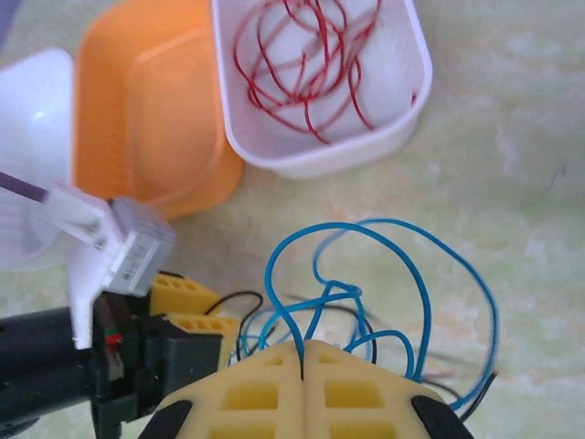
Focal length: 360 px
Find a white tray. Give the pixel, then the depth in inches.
(402, 96), 12.2 inches
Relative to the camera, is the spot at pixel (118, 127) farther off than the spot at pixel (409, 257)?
yep
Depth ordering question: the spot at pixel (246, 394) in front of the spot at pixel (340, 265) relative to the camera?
yep
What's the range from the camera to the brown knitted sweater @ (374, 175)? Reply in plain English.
The camera can't see the brown knitted sweater from here.
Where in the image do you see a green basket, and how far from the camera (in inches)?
I can't tell, because I don't see any green basket.
